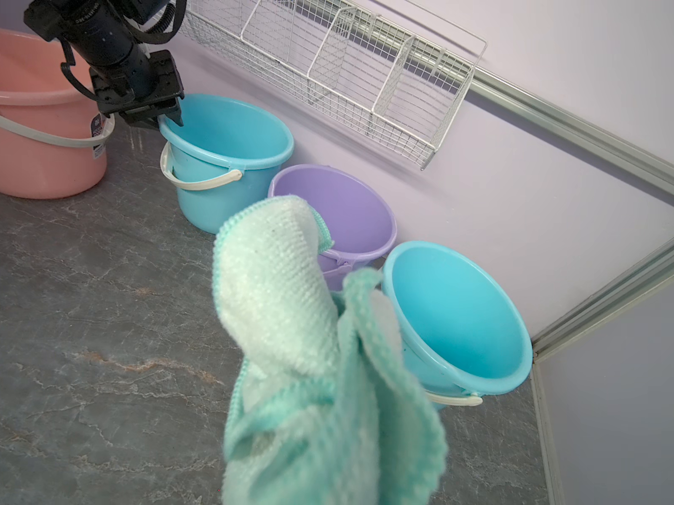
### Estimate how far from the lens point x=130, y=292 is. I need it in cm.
44.0 cm.

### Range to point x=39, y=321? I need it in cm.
37.6 cm.

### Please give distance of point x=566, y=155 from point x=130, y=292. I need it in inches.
30.3 in.

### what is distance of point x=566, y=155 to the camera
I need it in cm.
50.6 cm.

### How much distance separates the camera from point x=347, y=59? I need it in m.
0.558 m.

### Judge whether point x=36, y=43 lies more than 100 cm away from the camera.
Nope.

